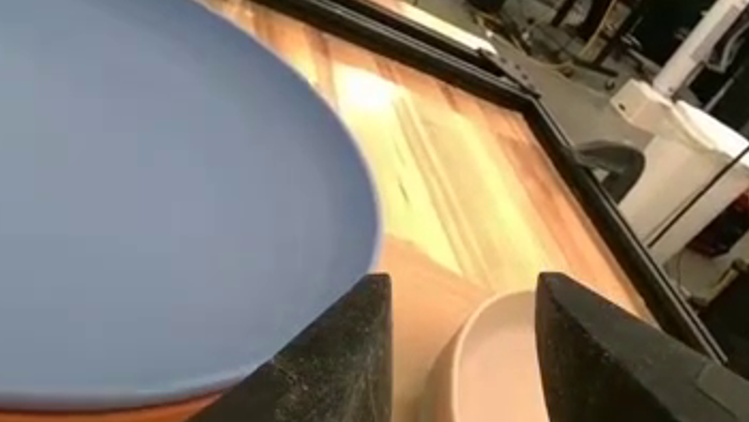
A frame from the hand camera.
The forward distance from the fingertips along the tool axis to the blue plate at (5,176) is 107 millimetres.
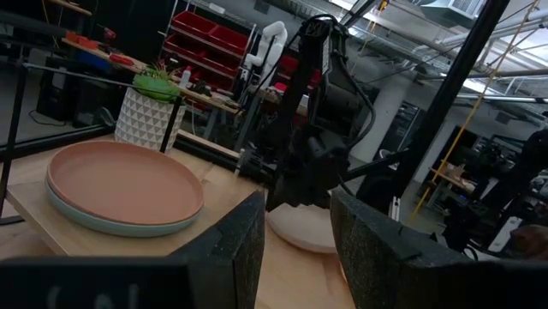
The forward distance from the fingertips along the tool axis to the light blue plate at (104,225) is 145 millimetres.
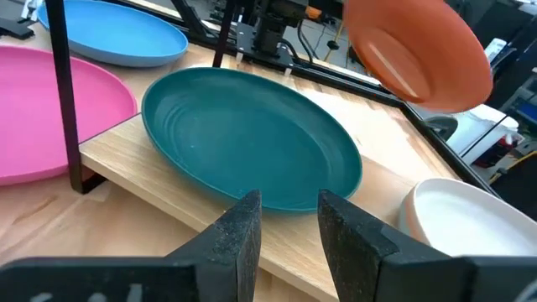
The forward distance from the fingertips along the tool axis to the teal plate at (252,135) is 177 millimetres.
